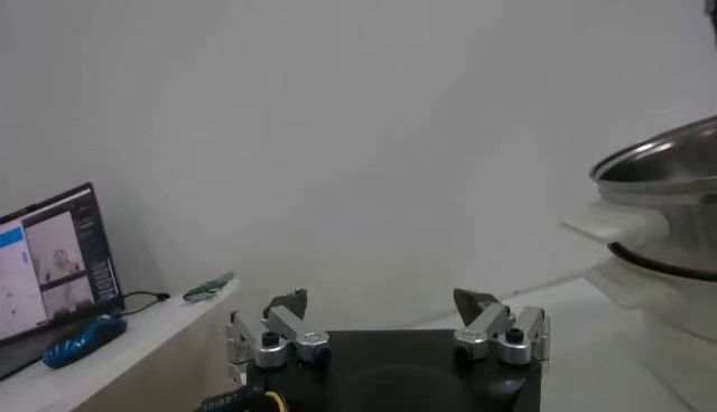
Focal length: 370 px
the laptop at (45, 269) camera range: 70.8 centimeters
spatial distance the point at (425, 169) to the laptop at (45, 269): 75.3 centimeters
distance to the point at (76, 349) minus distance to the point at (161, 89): -28.7 centimeters
